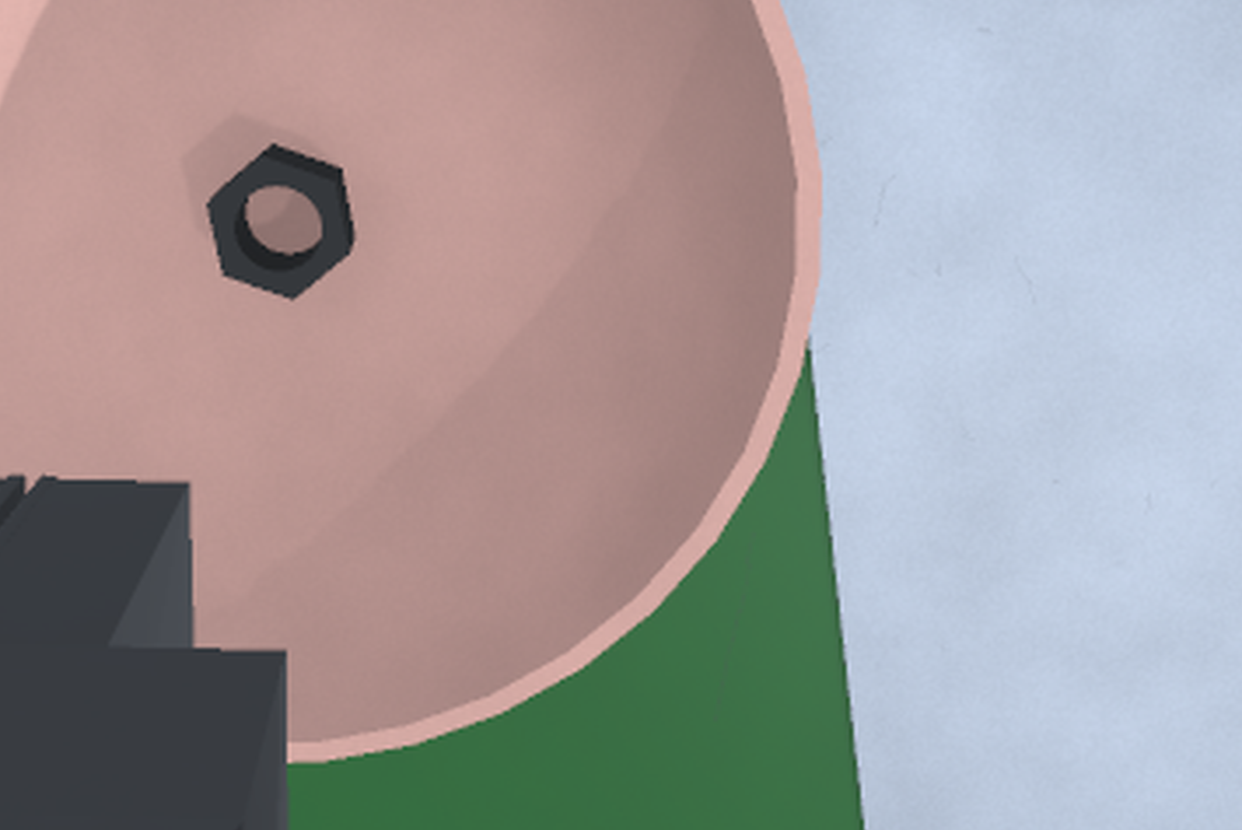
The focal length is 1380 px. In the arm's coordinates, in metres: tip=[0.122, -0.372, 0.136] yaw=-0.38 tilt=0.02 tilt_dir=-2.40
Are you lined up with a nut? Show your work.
Nut: at (253, 250)
Going straight down, the gripper lands at: (279, 218)
Gap right in the image: about -0.003 m
Gap up in the image: about -0.003 m
Image right, in the arm's axes = (cos(yaw), sin(yaw)) = (cos(-0.38), sin(-0.38)) = (0.929, -0.371)
Image up, in the arm's axes = (-sin(yaw), cos(yaw)) = (0.371, 0.929)
Move = gap right * image right + gap up * image up = -0.003 * (0.929, -0.371) + (-0.003) * (0.371, 0.929) = (-0.004, -0.002) m
New position = tip + move = (0.122, -0.372) + (-0.004, -0.002) = (0.118, -0.374) m
Length of the move = sqrt((-0.004)^2 + (-0.002)^2) = 0.004 m
Lined up (within 0.02 m)? 0.004 < 0.02, so yes
